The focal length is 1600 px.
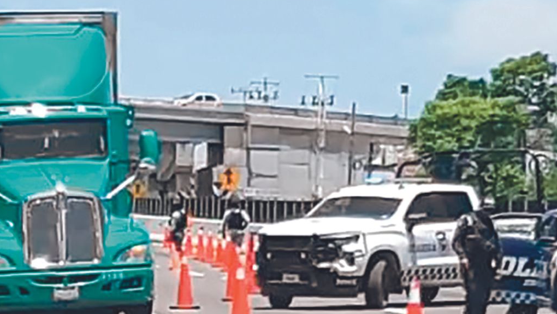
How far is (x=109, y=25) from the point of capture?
65.7 feet

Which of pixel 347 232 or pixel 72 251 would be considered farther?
pixel 347 232

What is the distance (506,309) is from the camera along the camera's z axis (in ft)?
79.6

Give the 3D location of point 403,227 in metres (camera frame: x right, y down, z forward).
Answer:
(1.85, 1.04, 23.67)

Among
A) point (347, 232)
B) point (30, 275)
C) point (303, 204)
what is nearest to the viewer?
point (30, 275)

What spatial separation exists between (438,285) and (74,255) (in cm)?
755

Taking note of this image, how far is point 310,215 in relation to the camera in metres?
24.8

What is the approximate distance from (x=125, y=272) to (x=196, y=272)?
16639mm

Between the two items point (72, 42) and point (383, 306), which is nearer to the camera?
point (72, 42)

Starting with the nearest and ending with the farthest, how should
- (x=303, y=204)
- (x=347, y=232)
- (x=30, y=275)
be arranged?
(x=30, y=275) → (x=347, y=232) → (x=303, y=204)

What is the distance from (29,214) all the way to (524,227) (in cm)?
921

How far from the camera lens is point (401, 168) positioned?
107ft

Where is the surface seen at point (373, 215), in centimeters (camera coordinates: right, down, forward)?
(142, 88, 2400)

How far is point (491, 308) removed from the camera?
24809 millimetres

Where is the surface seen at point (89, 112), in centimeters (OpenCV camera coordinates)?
(-224, -53, 1891)

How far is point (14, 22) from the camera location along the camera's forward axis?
64.4 ft

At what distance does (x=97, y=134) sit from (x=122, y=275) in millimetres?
1836

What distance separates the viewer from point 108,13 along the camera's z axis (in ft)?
65.4

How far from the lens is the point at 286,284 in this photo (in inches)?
911

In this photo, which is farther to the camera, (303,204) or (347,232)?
(303,204)

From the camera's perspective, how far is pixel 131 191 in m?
20.0

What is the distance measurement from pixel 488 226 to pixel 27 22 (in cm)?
616

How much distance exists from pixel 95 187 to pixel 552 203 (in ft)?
77.7
